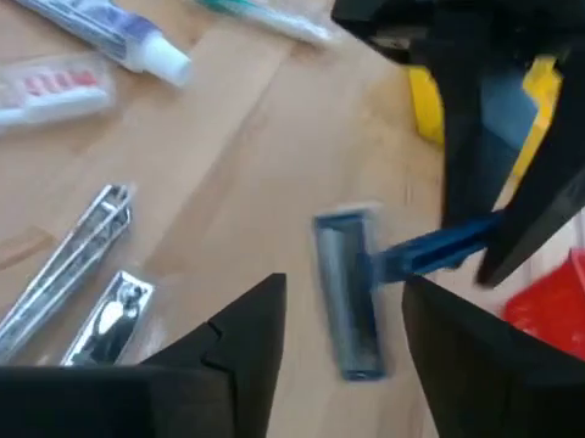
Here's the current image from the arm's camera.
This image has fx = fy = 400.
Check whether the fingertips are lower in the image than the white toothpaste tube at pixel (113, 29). Yes.
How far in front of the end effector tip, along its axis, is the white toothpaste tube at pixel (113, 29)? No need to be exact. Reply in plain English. Ignoring sideways offset, the white toothpaste tube at pixel (113, 29) is ahead of the fingertips along the approach axis by 11 centimeters.
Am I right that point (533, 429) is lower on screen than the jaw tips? Yes.
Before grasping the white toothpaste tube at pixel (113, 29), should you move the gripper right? No.
